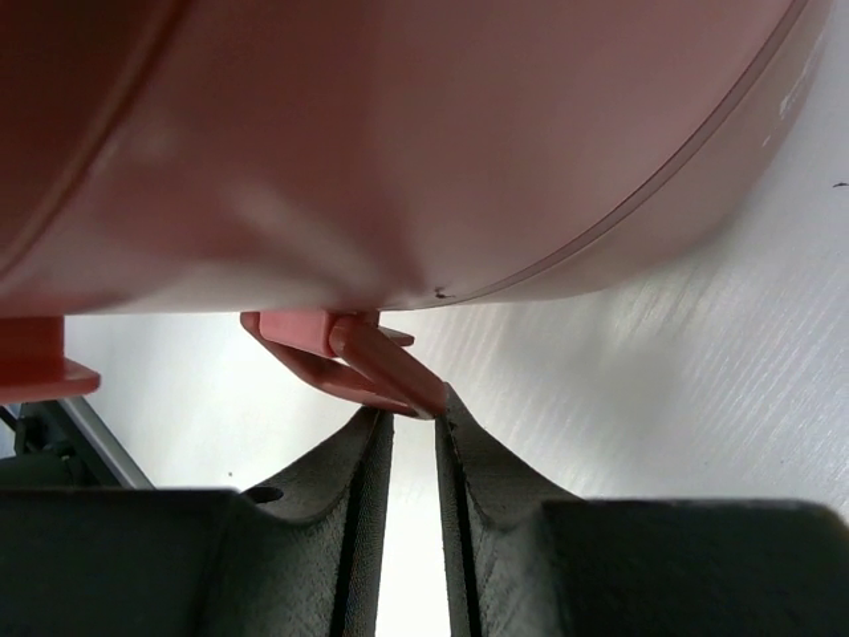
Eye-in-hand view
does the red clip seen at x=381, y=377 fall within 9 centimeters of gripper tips yes
